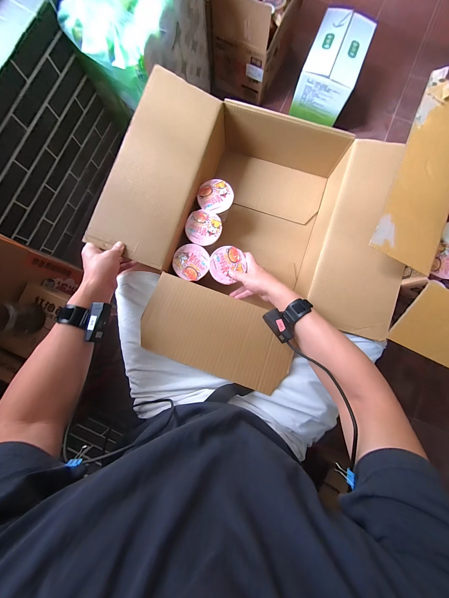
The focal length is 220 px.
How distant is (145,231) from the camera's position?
20.51 inches

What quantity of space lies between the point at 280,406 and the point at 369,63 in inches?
83.80

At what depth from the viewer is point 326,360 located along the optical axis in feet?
1.267

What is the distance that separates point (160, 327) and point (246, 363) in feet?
0.684

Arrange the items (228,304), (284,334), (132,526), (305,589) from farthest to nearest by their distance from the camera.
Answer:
(228,304), (284,334), (132,526), (305,589)

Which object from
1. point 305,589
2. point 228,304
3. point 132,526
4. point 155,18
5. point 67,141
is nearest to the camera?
point 305,589

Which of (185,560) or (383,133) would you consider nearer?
(185,560)

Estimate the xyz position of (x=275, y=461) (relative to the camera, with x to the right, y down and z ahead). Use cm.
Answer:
(6.5, 20.9, 27.9)

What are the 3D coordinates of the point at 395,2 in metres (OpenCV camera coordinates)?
(1.085, -1.886, 1.381)

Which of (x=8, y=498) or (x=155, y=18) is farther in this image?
(x=155, y=18)

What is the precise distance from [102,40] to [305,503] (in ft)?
4.071

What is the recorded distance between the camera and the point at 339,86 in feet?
3.248

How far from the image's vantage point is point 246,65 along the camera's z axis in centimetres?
106.9

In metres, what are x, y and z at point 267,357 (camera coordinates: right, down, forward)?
(0.096, 0.131, 0.483)

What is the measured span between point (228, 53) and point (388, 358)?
1.693 m

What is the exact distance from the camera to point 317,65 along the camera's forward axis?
0.985 metres

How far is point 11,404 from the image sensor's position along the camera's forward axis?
31.4 centimetres

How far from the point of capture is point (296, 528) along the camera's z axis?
0.654ft

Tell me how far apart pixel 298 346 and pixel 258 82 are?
141.1 centimetres

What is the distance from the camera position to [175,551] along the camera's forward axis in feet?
0.559

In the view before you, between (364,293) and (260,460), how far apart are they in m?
0.420

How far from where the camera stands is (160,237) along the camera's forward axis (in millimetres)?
530

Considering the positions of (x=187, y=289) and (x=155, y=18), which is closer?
(x=187, y=289)
